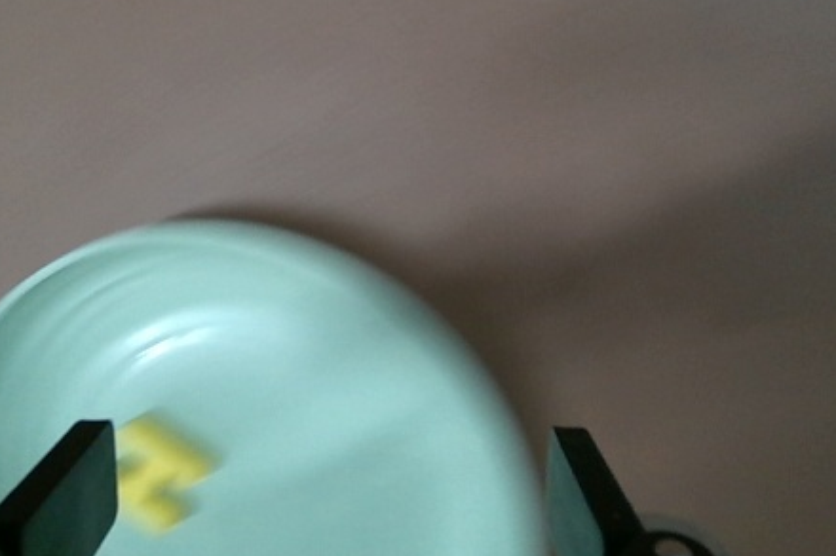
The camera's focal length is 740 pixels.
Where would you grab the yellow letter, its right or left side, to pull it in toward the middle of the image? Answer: right
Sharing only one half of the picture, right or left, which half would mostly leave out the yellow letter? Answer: right
